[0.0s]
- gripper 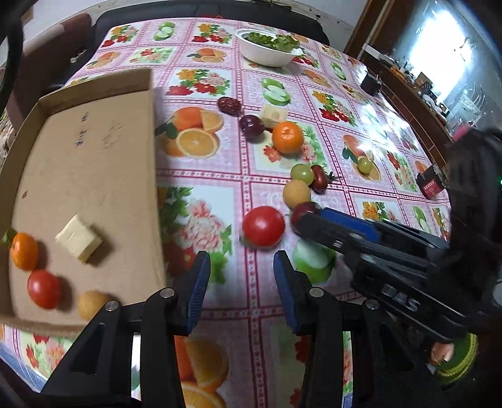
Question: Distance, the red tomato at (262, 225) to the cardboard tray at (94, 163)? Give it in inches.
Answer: 6.9

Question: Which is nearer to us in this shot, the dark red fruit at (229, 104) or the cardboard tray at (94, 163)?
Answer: cardboard tray

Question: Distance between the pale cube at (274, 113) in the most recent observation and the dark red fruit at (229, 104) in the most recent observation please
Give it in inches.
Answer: 2.3

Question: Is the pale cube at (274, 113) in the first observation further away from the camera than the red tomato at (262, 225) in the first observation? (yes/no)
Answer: Yes

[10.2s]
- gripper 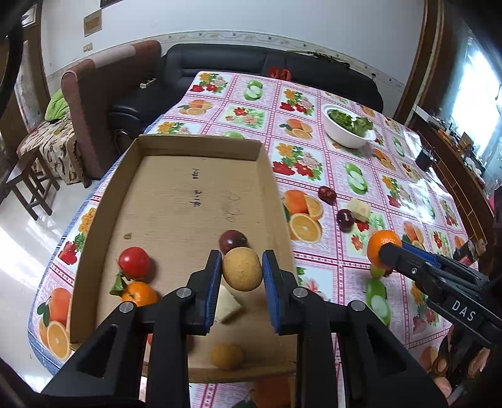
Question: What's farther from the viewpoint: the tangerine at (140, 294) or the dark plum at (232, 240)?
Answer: dark plum

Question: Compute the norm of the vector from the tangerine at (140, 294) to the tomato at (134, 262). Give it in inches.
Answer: 1.3

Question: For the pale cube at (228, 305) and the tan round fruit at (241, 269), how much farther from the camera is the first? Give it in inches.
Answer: 1.6

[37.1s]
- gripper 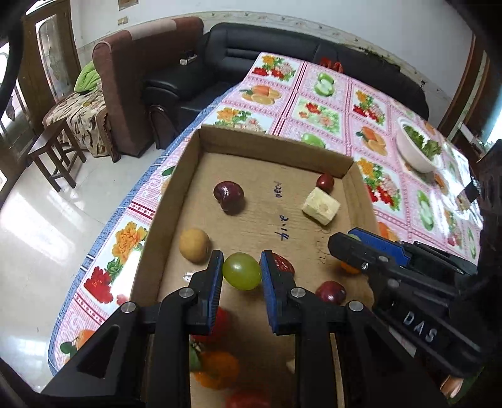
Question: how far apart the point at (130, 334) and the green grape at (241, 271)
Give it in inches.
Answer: 3.2

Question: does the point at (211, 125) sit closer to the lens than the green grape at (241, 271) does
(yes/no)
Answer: No

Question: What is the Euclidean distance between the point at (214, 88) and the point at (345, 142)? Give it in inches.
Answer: 45.0

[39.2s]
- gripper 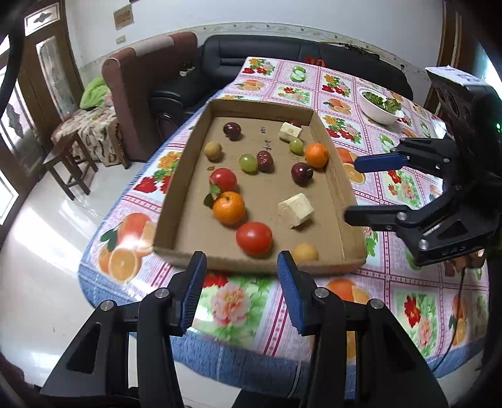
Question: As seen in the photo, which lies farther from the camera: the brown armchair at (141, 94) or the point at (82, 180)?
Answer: point at (82, 180)

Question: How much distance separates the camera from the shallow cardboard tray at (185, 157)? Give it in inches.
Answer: 9.5

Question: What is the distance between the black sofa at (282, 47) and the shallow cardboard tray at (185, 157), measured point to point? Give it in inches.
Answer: 58.9

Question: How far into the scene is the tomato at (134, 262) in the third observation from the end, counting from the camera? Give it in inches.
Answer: 6.1

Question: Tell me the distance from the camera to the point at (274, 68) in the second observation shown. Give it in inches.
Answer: 43.2

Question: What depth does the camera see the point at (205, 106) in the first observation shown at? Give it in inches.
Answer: 9.0

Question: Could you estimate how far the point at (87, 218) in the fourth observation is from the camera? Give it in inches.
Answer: 45.8

